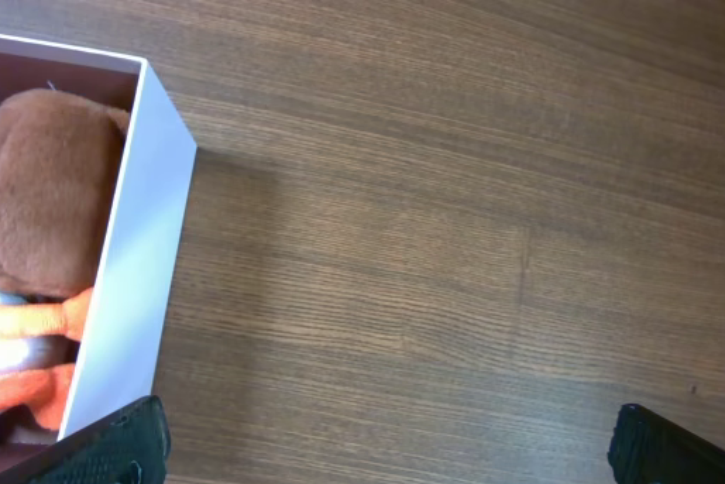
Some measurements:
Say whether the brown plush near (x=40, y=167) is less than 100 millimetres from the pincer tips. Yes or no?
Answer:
No.
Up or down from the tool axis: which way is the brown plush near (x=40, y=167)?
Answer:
Up.
